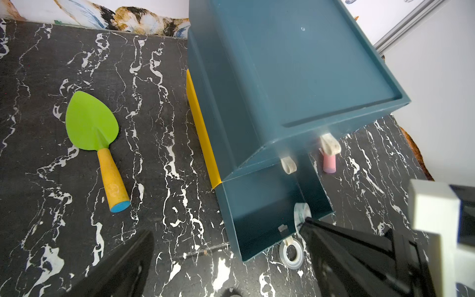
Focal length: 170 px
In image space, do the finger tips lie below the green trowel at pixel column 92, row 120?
yes
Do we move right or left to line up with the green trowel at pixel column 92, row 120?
left
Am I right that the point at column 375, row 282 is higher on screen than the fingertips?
no
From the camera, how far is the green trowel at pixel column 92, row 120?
about 28.8 cm
